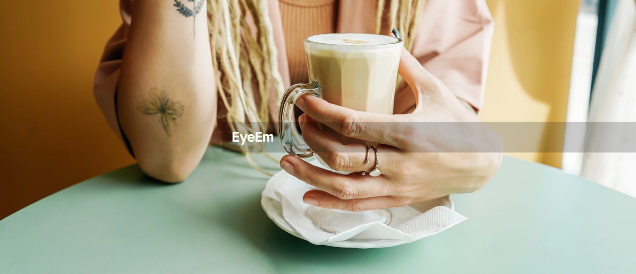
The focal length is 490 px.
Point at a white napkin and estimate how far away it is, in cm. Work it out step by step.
Location: (303, 228)
Endpoints: (261, 203), (465, 219)
Size in pixels = sqrt((465 - 261)^2 + (219 - 203)^2) = 205 px
Physical size ≈ 15.2 cm
Distance from the camera = focal length * physical size / size in pixels = 490 * 15.2 / 205 = 36.3 cm
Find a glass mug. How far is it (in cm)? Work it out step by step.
Location: (348, 88)
Endpoints: (325, 230), (354, 33)
Size in pixels = sqrt((354 - 325)^2 + (230 - 33)^2) = 199 px
Physical size ≈ 15.4 cm
Distance from the camera = focal length * physical size / size in pixels = 490 * 15.4 / 199 = 37.9 cm
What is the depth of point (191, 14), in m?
0.460
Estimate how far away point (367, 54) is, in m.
0.359
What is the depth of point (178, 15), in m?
0.455
